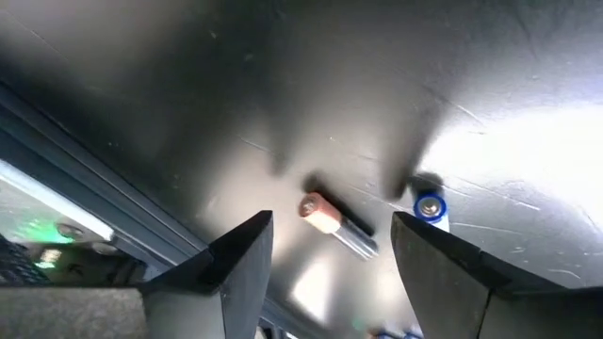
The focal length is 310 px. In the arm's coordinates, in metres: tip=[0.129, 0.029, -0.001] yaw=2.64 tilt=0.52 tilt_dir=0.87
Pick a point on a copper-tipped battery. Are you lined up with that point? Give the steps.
Copper-tipped battery: pixel (335, 224)
Spot straight below the gripper: (332, 220)
Gap right in the picture: about 0.001 m
Gap up in the picture: about -0.003 m
Picture right, in the arm's axes = (cos(yaw), sin(yaw)) = (cos(2.64), sin(2.64)) = (-0.877, 0.481)
Picture up, in the arm's axes = (-sin(yaw), cos(yaw)) = (-0.481, -0.877)
Move = gap right * picture right + gap up * picture up = 0.001 * (-0.877, 0.481) + (-0.003) * (-0.481, -0.877) = (0.001, 0.003) m
New position = tip + move = (0.129, 0.029) + (0.001, 0.003) = (0.130, 0.032) m
Distance to move = sqrt(0.001^2 + 0.003^2) = 0.003 m
Lined up (within 0.02 m)? 0.003 < 0.02, so yes
